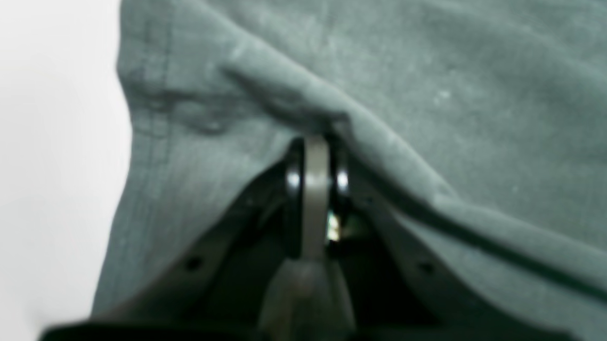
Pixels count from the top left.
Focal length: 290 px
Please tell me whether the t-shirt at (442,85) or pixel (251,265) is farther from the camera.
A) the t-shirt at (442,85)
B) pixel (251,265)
A) the t-shirt at (442,85)

